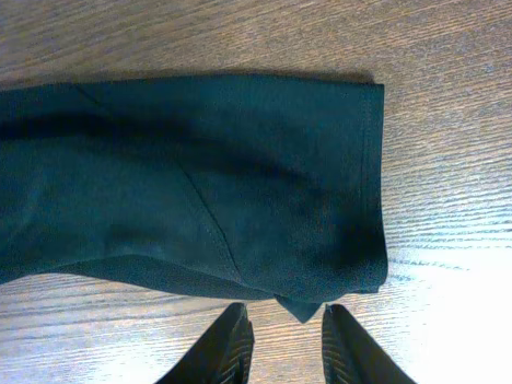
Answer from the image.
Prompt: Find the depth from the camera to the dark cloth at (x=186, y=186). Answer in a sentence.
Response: The depth is 21.1 centimeters.

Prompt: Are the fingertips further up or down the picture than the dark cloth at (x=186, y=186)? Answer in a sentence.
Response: The fingertips are further down in the picture.

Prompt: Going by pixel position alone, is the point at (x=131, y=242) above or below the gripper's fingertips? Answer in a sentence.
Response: In the picture, the point at (x=131, y=242) is above the gripper's fingertips.

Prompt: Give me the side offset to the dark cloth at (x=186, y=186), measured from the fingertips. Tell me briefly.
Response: Probably 5.9 centimeters left.

